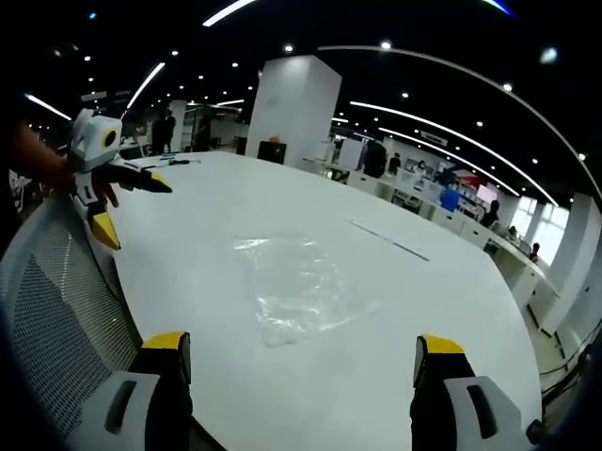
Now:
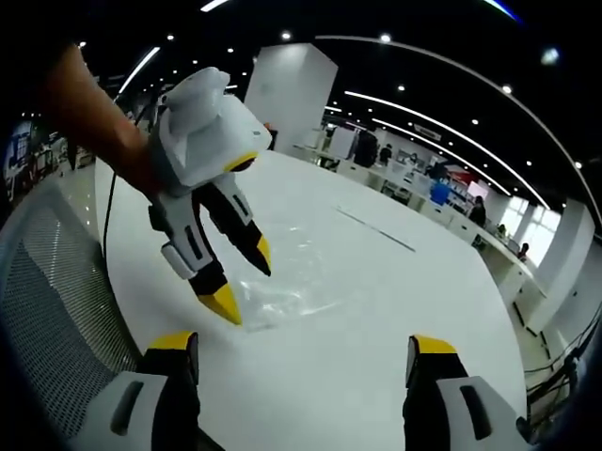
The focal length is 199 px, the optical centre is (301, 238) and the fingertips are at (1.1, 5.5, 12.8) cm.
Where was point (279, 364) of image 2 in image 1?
[299, 377]
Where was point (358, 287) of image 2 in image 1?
[374, 299]
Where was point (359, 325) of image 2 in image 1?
[375, 337]
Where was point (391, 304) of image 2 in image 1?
[405, 315]
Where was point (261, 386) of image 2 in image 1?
[280, 398]
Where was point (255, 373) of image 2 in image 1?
[275, 386]
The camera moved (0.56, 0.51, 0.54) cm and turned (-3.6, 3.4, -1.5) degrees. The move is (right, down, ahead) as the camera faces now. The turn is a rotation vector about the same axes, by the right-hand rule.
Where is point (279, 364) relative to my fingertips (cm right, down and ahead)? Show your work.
Match in image 1: (299, 377)
Lens distortion: too large to triangulate
Estimated depth ≈ 17.0 cm
Right of the camera ≈ -2.1 cm
Down from the camera ≈ 12.6 cm
From the fingertips = (right, down, depth) - fingertips = (-2.1, 12.6, 17.0) - (1.1, 5.5, 12.8) = (-3.2, 7.1, 4.2) cm
Between the fingers? no
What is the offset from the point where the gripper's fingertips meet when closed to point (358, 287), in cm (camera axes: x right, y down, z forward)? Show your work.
Match in image 1: (374, 299)
Lens distortion: small
Without the rotation = (374, 299) rotated by (3.6, -3.4, 1.5) degrees = (358, 286)
Shift in y = 286 - 287 = -1 px, too small to triangulate
Estimated depth ≈ 31.2 cm
Right of the camera ≈ 9.5 cm
Down from the camera ≈ 8.1 cm
From the fingertips = (right, down, depth) - fingertips = (9.5, 8.1, 31.2) - (1.1, 5.5, 12.8) = (8.4, 2.6, 18.4) cm
Between the fingers? no
